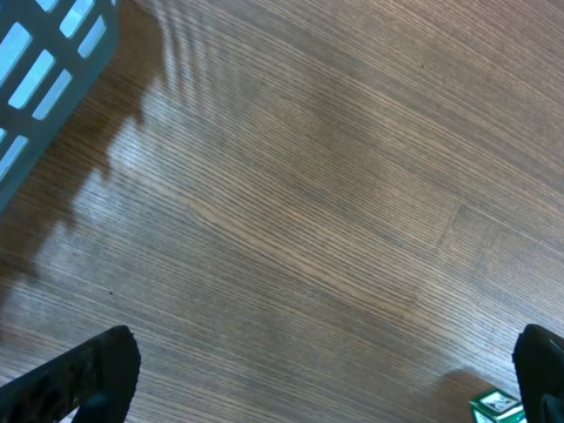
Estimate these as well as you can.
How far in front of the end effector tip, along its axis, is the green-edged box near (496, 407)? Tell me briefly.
I'd say 11.2 centimeters.
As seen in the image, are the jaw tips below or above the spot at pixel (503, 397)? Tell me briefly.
The jaw tips appear above the spot at pixel (503, 397) in the image.
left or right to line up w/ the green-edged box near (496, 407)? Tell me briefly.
Right, as far as I can tell.
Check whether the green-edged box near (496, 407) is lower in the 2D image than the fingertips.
Yes.
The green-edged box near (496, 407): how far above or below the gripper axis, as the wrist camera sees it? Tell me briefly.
Offset is 17.2 centimeters down.
